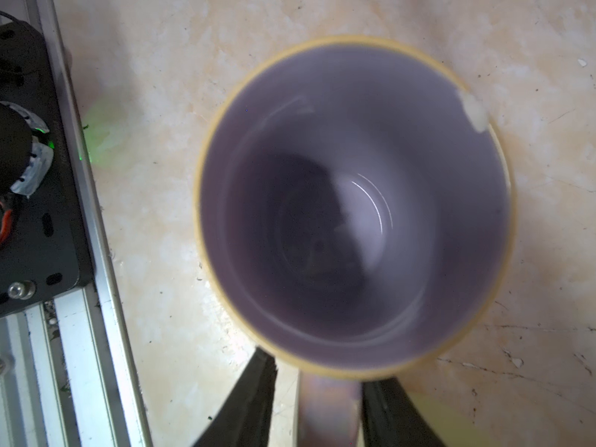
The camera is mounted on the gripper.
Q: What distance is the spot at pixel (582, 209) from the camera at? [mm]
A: 170 mm.
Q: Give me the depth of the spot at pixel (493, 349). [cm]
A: 16.4 cm.
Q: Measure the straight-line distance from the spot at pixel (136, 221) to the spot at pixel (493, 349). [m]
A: 0.265 m.
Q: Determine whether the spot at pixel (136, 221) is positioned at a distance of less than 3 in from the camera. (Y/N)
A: N.
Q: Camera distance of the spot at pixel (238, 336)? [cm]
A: 17.7 cm.
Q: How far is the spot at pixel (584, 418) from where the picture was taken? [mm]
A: 155 mm.
